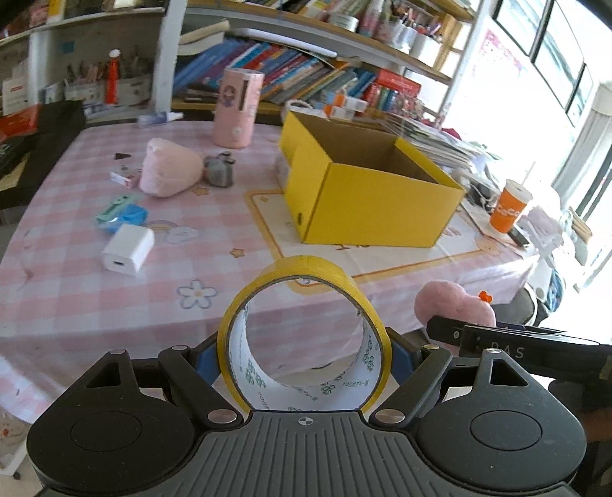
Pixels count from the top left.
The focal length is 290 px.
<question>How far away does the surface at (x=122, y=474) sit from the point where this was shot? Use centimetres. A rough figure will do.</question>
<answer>4 centimetres</answer>
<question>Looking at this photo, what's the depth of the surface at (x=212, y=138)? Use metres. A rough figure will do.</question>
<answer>0.54 metres</answer>
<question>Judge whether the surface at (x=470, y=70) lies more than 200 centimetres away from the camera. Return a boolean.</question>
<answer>false</answer>
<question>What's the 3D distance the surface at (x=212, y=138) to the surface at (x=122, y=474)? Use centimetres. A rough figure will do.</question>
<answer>61 centimetres</answer>
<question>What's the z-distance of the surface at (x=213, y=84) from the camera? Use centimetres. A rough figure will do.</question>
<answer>65 centimetres</answer>
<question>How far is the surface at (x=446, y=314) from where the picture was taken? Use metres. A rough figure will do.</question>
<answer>0.20 metres</answer>
